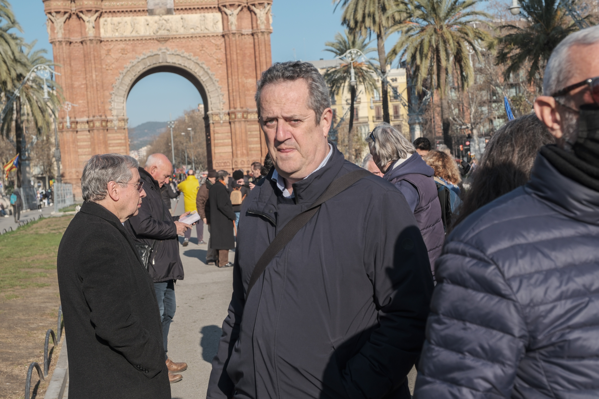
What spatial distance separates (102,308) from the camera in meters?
3.18

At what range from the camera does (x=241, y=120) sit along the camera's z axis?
39.3m

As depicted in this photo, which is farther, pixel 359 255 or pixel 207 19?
pixel 207 19

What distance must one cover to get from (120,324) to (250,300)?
109 centimetres

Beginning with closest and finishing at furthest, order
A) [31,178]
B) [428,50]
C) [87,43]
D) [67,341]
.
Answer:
[67,341], [428,50], [87,43], [31,178]

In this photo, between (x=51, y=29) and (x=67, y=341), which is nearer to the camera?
(x=67, y=341)

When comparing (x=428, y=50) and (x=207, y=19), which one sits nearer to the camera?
(x=428, y=50)

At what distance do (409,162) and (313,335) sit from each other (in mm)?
2732

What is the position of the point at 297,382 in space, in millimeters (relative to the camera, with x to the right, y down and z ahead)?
(-6, 721, 2307)

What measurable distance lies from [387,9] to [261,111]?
26.2 m

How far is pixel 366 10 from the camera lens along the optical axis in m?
27.5

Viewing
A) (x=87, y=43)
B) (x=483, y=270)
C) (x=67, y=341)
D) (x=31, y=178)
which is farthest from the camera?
(x=31, y=178)

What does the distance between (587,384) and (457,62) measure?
79.0ft

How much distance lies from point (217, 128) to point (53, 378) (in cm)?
3441

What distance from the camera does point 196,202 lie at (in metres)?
14.3

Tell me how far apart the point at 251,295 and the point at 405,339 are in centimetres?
67

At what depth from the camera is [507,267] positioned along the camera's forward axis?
1.46 meters

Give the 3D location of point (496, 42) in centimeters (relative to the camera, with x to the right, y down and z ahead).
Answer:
(795, -634, 2358)

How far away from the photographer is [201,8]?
128 feet

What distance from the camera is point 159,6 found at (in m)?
38.5

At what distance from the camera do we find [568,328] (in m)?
1.44

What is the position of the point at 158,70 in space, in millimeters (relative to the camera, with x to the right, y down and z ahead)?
(-9829, -9001, 40938)

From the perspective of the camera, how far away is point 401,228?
2354mm
